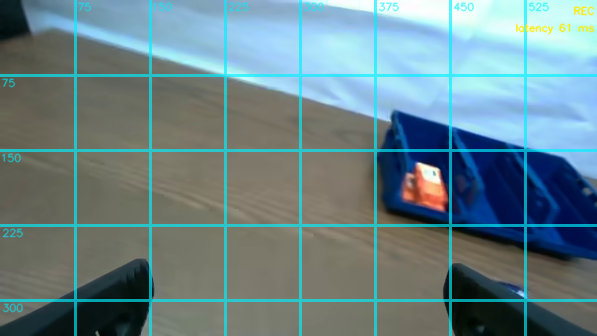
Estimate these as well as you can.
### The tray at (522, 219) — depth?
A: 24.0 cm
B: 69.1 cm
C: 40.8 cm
C

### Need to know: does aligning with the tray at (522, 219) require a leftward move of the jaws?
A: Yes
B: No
B

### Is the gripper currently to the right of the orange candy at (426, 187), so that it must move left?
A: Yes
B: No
B

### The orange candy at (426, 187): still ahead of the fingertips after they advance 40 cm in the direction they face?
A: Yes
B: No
B

